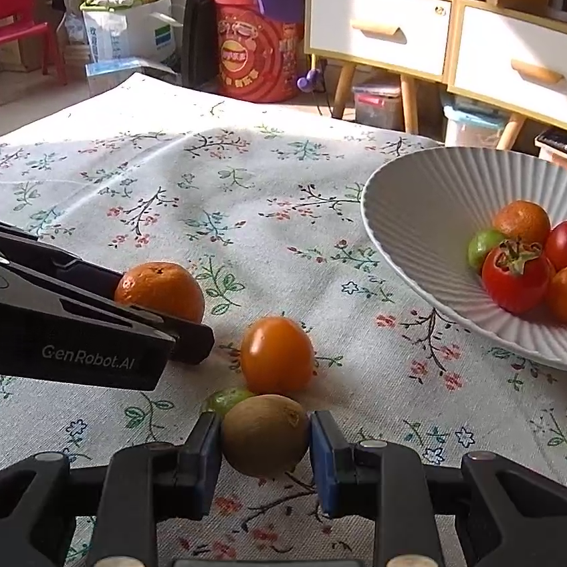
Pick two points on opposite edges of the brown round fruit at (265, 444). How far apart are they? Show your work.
Physical size: about 2.3 cm
Edges: (265, 394), (265, 477)
Size in the image = 477 - 394 = 83 px
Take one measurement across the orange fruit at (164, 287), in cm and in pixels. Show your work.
Physical size: about 3.7 cm
Edges: (121, 277), (203, 297)
Size in the image = sqrt((203 - 121)^2 + (297 - 277)^2) = 84 px
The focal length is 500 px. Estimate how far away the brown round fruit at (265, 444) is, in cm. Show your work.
Distance = focal length * physical size / size in the image = 500 * 2.3 / 83 = 13.9 cm
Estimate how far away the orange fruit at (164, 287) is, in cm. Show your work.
Distance = focal length * physical size / size in the image = 500 * 3.7 / 84 = 22.0 cm
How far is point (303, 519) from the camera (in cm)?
17.0
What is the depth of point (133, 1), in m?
1.348
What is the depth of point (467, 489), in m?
0.085
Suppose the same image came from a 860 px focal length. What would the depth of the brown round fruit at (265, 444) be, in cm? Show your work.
Distance = focal length * physical size / size in the image = 860 * 2.3 / 83 = 23.8 cm
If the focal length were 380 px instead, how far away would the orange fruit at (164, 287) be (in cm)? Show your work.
Distance = focal length * physical size / size in the image = 380 * 3.7 / 84 = 16.7 cm
